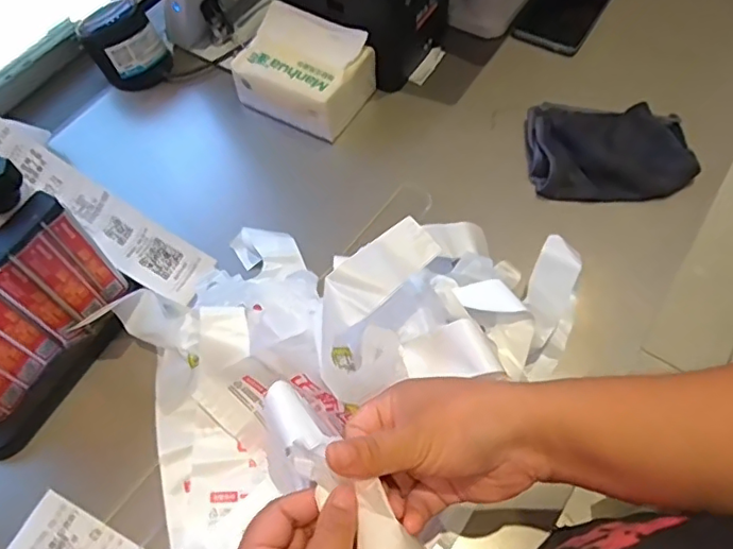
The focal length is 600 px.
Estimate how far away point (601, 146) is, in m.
0.548
